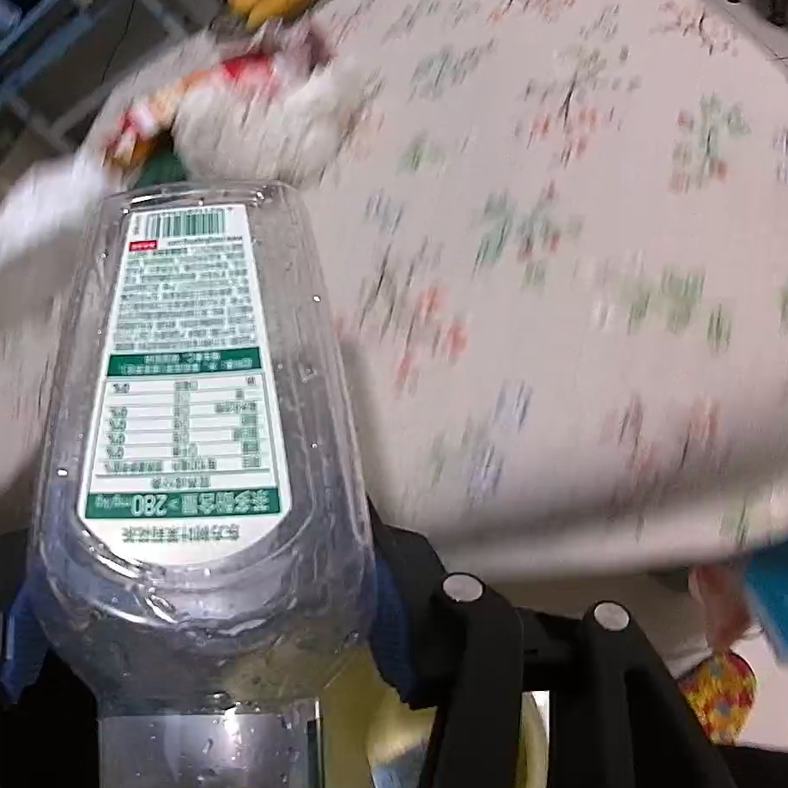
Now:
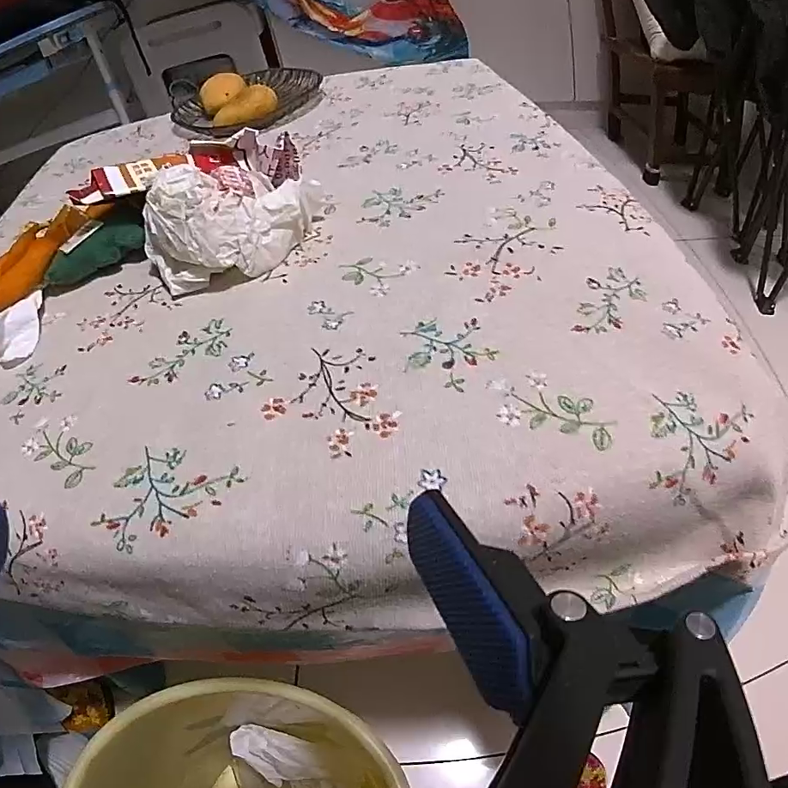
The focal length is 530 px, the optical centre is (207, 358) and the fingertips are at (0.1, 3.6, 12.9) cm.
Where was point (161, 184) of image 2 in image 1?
[186, 109]
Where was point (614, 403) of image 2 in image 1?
[729, 281]
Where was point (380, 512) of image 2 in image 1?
[455, 447]
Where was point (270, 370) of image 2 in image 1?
[329, 290]
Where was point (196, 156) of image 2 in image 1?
[227, 68]
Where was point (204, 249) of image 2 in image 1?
[242, 166]
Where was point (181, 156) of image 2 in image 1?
[209, 72]
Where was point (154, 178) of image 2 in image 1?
[180, 104]
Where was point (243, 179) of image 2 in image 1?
[270, 82]
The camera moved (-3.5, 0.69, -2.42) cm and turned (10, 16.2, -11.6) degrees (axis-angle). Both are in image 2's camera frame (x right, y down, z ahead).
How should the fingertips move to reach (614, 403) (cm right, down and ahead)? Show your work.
In image 1: (729, 281)
Lens distortion: too large to triangulate
Depth ≈ 14.5 cm
Right of the camera ≈ 14.3 cm
Down from the camera ≈ 1.6 cm
From the fingertips = (right, down, depth) − fingertips = (14.3, 1.6, 14.5) − (0.1, 3.6, 12.9) = (14.2, -2.0, 1.6) cm
Between the fingers? no
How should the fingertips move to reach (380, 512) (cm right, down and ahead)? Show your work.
In image 1: (455, 447)
Lens distortion: noticeable, but triangulation still works here
Without the rotation = (455, 447) rotated by (-10, -16.2, 11.6) degrees = (267, 567)
Disparity in x = 267 − 380 = -113 px
Pixels from centre = 267 − 207 = 60 px
Depth = (focal length × move right − pixels from centre × move ahead) ÷ disparity = (530 × (-3.5) − 60 × (-2.42)) ÷ (-113) = (-1855 − (-145.2)) ÷ (-113) = -1709.8 ÷ (-113) = 15.1 cm
Right of the camera ≈ 5.3 cm
Down from the camera ≈ 4.7 cm
From the fingertips = (right, down, depth) − fingertips = (5.3, 4.7, 15.1) − (0.1, 3.6, 12.9) = (5.2, 1.1, 2.2) cm
Between the fingers? no
